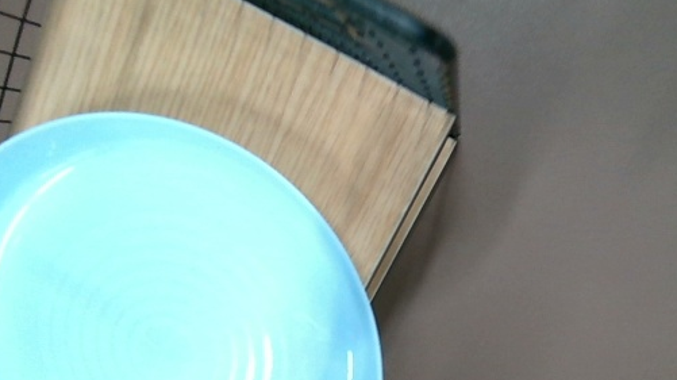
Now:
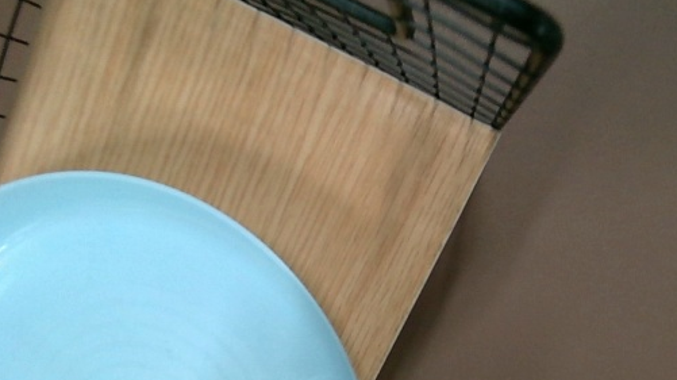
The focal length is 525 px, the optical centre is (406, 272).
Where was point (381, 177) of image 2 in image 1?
[349, 153]
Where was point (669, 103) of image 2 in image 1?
[641, 88]
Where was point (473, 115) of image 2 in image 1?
[431, 100]
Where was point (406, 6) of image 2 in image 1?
[347, 15]
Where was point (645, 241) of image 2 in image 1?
[613, 218]
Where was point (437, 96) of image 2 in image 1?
[399, 82]
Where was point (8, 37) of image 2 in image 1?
[23, 19]
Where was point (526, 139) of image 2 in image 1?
[505, 119]
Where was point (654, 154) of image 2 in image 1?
[625, 137]
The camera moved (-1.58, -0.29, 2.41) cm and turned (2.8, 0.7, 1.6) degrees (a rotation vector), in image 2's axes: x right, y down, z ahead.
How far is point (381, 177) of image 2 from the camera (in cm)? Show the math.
Match in image 1: (349, 153)
Lens distortion: small
Corrected for the turn = (349, 153) rotated by (-2.8, -0.7, -1.6) degrees = (340, 181)
Parallax in x = 340 - 381 = -41 px
Pixels from centre = 340 - 406 = -66 px
Depth = (focal length × move right - pixels from centre × move ahead) / parallax = (525 × (-1.58) - (-66) × 2.41) / (-41) = (-829.5 - (-159.06)) / (-41) = -670.44 / (-41) = 16.4 cm
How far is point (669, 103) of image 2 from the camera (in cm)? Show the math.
Match in image 1: (641, 88)
Lens distortion: small
Corrected for the turn = (641, 88) rotated by (-2.8, -0.7, -1.6) degrees = (625, 111)
Parallax in x = 625 - 669 = -44 px
Pixels from centre = 625 - 406 = 219 px
Depth = (focal length × move right - pixels from centre × move ahead) / parallax = (525 × (-1.58) - 219 × 2.41) / (-44) = (-829.5 - 527.79) / (-44) = -1357.29 / (-44) = 30.8 cm
